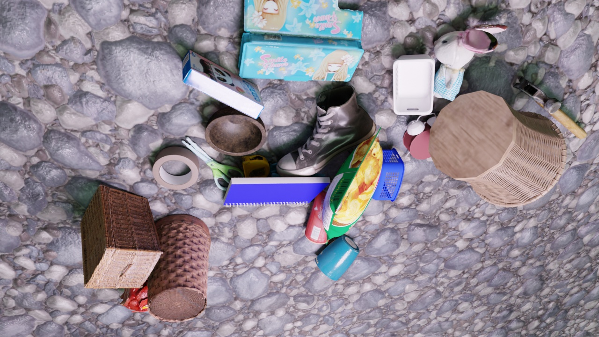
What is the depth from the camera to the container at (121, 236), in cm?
88.6
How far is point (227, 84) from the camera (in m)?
0.78
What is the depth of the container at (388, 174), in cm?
101.9
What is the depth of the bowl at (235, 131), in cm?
86.8
